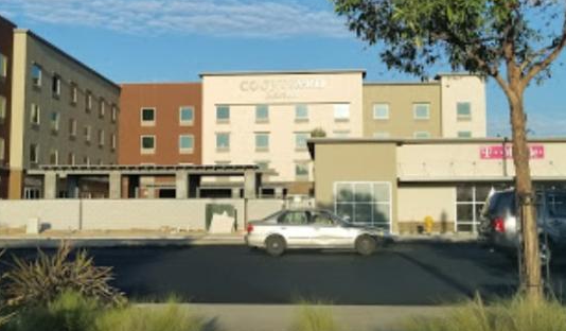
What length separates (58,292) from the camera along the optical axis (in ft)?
29.7

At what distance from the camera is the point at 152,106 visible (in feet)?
249

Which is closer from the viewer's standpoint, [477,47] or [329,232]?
[477,47]

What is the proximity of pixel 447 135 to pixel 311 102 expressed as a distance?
506 inches

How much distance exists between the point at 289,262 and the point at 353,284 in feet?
17.9

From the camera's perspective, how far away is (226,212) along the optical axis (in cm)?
4126

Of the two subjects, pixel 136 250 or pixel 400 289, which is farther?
pixel 136 250

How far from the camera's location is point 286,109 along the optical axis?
69958 mm

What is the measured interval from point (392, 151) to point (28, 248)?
56.7 ft

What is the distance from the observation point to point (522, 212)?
9.56 metres

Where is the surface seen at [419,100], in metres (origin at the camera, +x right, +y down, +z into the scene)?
(12.75, -6.13, 70.51)

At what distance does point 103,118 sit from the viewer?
70.2 meters

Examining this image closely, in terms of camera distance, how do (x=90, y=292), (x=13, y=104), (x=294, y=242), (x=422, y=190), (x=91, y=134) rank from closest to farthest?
(x=90, y=292), (x=294, y=242), (x=422, y=190), (x=13, y=104), (x=91, y=134)

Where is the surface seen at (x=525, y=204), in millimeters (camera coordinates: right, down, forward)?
(2996, 476, 9422)

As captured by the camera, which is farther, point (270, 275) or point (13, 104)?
point (13, 104)

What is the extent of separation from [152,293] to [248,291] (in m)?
1.84

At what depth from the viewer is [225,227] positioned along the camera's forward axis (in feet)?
130

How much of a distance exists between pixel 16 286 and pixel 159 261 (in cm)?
1192

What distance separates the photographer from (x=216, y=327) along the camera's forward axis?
384 inches

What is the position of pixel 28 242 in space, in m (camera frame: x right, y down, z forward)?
(-10.99, 3.32, 31.84)

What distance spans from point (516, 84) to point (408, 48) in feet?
5.80

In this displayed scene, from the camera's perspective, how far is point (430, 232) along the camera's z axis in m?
36.1

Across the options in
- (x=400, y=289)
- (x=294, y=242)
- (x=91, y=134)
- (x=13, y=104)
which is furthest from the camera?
(x=91, y=134)
